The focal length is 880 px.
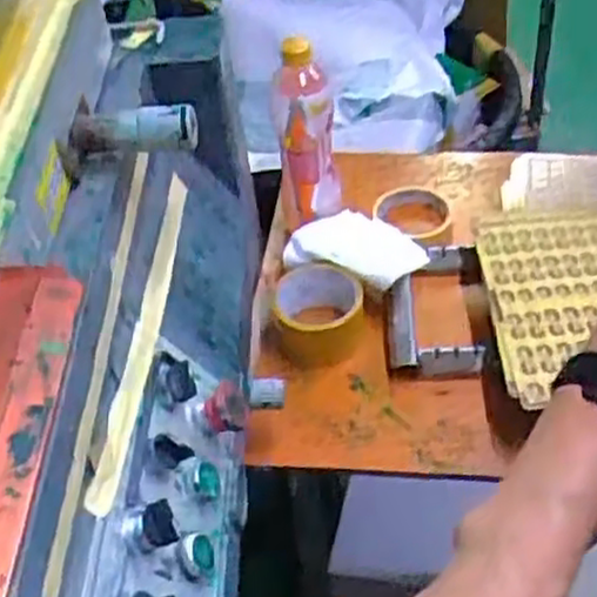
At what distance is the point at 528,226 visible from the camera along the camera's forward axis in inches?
35.24

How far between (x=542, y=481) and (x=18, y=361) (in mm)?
275

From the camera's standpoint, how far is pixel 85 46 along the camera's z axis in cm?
76.9

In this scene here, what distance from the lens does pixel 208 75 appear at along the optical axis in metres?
0.798

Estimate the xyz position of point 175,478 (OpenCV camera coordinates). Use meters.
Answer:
(-0.086, 0.127, 0.623)

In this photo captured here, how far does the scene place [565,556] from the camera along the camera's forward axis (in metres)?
0.387

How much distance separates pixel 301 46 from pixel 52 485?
1.712 feet

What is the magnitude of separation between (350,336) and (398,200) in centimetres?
21.2

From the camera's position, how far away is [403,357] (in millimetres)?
897

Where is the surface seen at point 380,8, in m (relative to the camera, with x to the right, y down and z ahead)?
(0.122, -0.430, 1.306)

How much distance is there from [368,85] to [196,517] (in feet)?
2.433

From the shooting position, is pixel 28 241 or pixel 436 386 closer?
pixel 28 241

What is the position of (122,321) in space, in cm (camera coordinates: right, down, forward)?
(-13.3, 1.7, 66.9)

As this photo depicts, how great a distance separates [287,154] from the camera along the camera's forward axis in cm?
92.1

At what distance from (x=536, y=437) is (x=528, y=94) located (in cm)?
153.6

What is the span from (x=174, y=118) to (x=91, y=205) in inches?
3.60

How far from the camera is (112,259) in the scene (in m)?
0.670

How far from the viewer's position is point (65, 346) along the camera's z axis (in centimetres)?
47.8

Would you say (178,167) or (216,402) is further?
(178,167)

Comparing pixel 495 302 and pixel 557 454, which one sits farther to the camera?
pixel 495 302

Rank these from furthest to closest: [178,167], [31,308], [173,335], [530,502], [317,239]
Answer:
[317,239] → [178,167] → [173,335] → [31,308] → [530,502]

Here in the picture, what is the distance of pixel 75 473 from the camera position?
53.2 centimetres

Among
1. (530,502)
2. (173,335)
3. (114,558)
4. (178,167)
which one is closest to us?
(530,502)
